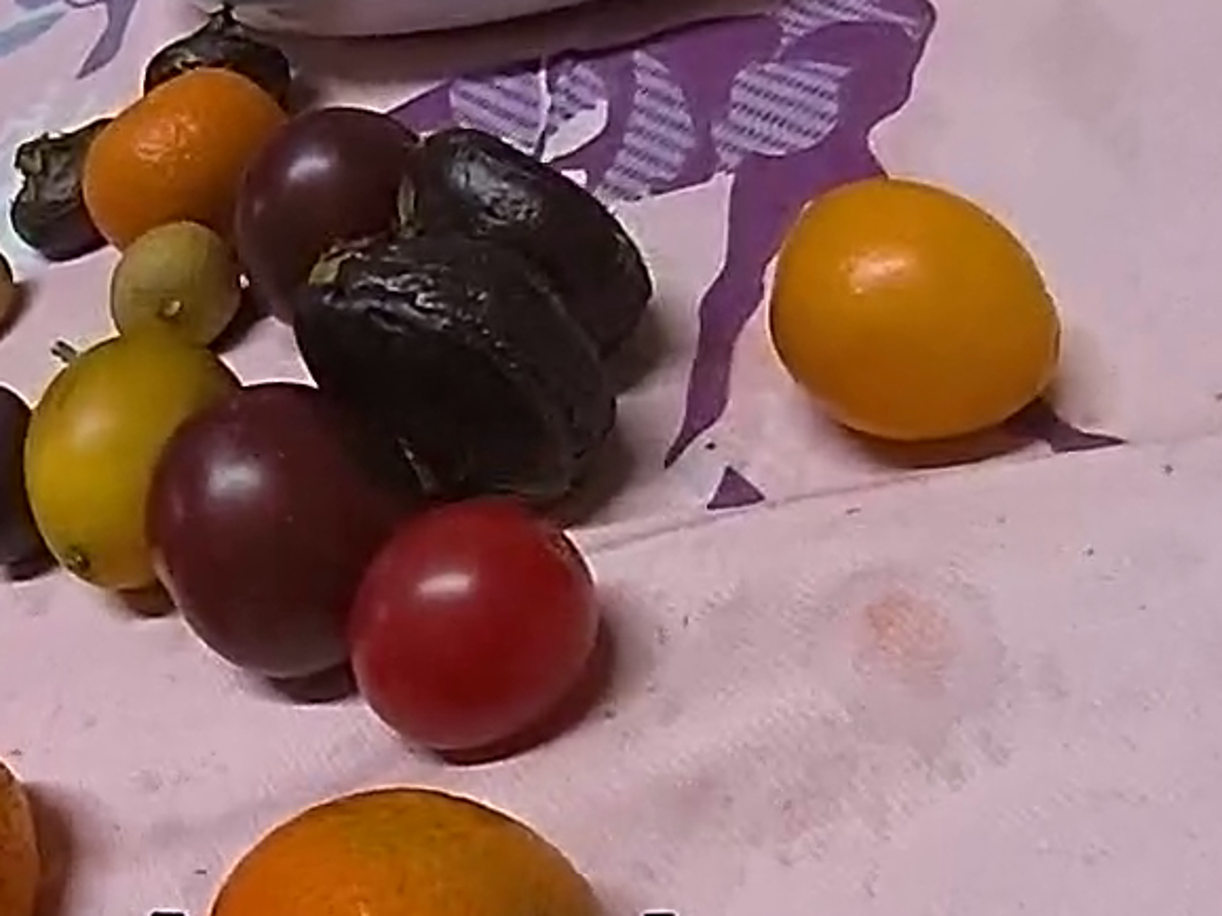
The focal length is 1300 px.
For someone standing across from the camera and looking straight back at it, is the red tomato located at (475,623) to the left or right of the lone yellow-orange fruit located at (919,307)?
right
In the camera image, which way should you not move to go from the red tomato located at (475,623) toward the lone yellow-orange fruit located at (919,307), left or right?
left
